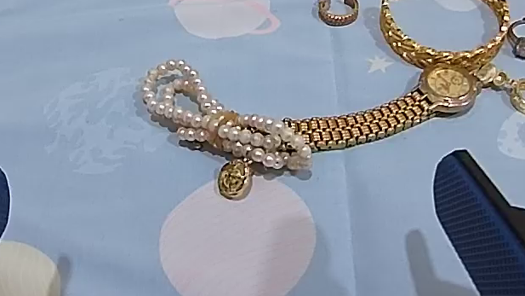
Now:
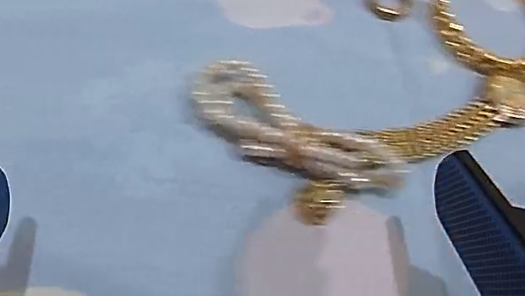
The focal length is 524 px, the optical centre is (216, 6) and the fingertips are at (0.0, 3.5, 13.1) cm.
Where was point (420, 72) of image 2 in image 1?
[357, 69]
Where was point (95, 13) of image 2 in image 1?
[77, 32]
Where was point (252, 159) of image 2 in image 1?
[187, 144]
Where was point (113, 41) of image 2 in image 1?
[87, 53]
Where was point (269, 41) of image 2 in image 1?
[219, 48]
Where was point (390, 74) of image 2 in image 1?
[326, 72]
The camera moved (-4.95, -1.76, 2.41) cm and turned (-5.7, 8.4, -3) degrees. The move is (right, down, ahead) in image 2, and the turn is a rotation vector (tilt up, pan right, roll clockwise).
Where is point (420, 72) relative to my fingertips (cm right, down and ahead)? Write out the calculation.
Match in image 1: (357, 69)
Lens distortion: significant, but it mostly cancels in the depth
With the camera's turn undone = (357, 69) rotated by (5.7, -8.4, 3) degrees = (274, 21)
Shift in x = 274 - 420 = -146 px
Pixels from centre = 274 - 216 = 58 px
Depth = (focal length * move right - pixels from centre * move ahead) / shift = (524 * (-4.95) - 58 * 2.41) / (-146) = (-2593.8 - 139.78) / (-146) = -2733.58 / (-146) = 18.7 cm
Right of the camera ≈ 7.7 cm
Down from the camera ≈ 2.5 cm
Offset = (right, down, depth) - fingertips = (7.7, 2.5, 18.7) - (0.0, 3.5, 13.1) = (7.7, -1.0, 5.6) cm
Between the fingers? no
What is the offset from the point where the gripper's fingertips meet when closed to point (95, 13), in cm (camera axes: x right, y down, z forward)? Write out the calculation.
Match in image 1: (77, 32)
Lens distortion: small
With the camera's turn undone = (77, 32) rotated by (5.7, -8.4, 3) degrees = (-9, -30)
Shift in x = -9 - 95 = -104 px
Pixels from centre = -9 - 216 = -225 px
Depth = (focal length * move right - pixels from centre * move ahead) / shift = (524 * (-4.95) - (-225) * 2.41) / (-104) = (-2593.8 - (-542.25)) / (-104) = -2051.55 / (-104) = 19.7 cm
Right of the camera = (x - centre x) * depth / focal length = (95 - 216) * 19.7 / 524 = -4.5 cm
Down from the camera = (y - centre y) * depth / focal length = (13 - 6) * 19.7 / 524 = 0.3 cm
Offset = (right, down, depth) - fingertips = (-4.5, 0.3, 19.7) - (0.0, 3.5, 13.1) = (-4.5, -3.2, 6.6) cm
Between the fingers? no
